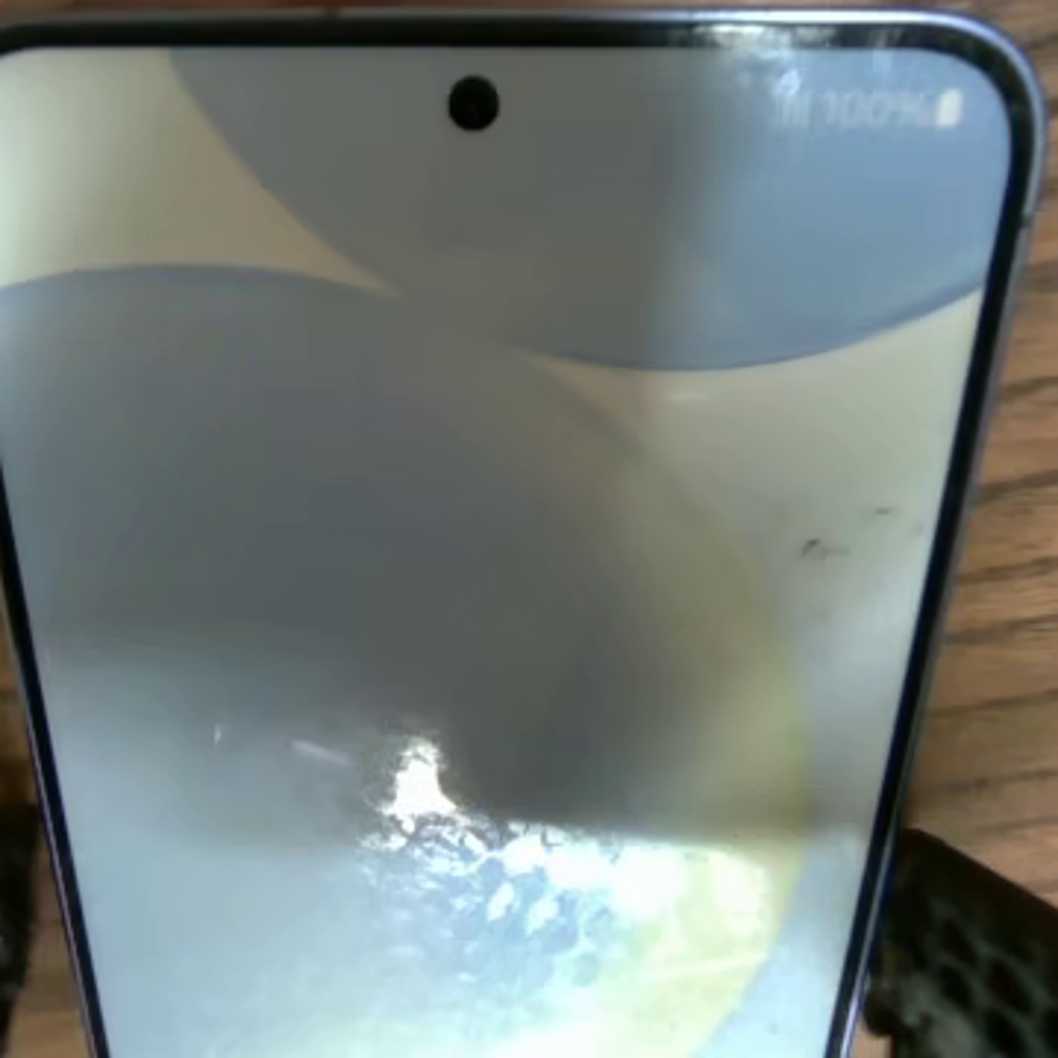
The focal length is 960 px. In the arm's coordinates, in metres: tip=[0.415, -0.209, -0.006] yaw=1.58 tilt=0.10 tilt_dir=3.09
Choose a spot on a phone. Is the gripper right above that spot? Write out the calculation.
Phone: pixel (480, 310)
Spot straight below the gripper: (442, 868)
Error right in the picture ≈ 0.003 m
Error up in the picture ≈ 0.056 m
Picture right, in the arm's axes = (cos(yaw), sin(yaw)) = (cos(1.58), sin(1.58)) = (-0.009, 1.000)
Picture up, in the arm's axes = (-sin(yaw), cos(yaw)) = (-1.000, -0.009)
Move = error right × picture right + error up × picture up = 0.003 × (-0.009, 1.000) + 0.056 × (-1.000, -0.009) = (-0.056, 0.002) m
New position = tip + move = (0.415, -0.209) + (-0.056, 0.002) = (0.359, -0.207) m
Length of the move = √((-0.056)² + 0.002²) = 0.056 m
Lined up (within 0.02 m)? 0.056 ≥ 0.02, so no
